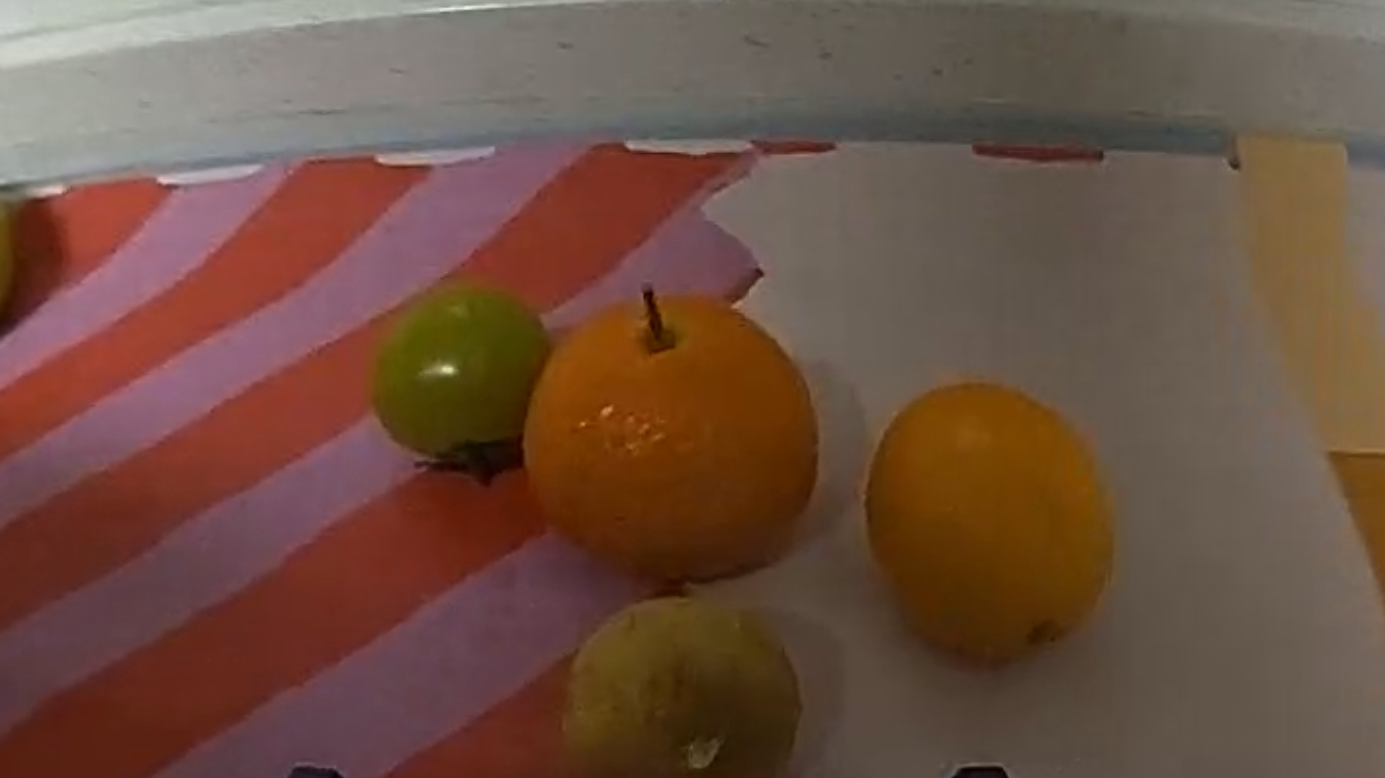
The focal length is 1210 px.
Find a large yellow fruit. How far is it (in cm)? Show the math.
Pixel: (992, 528)
Edges: (926, 393), (1050, 640)
Size in the image = sqrt((1050 - 926)**2 + (640 - 393)**2) = 276 px
Actual size ~ 3.6 cm
Distance = focal length * actual size / size in the image = 1210 * 3.6 / 276 = 15.8 cm
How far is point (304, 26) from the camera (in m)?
0.222
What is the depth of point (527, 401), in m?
0.168
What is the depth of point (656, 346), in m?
0.155
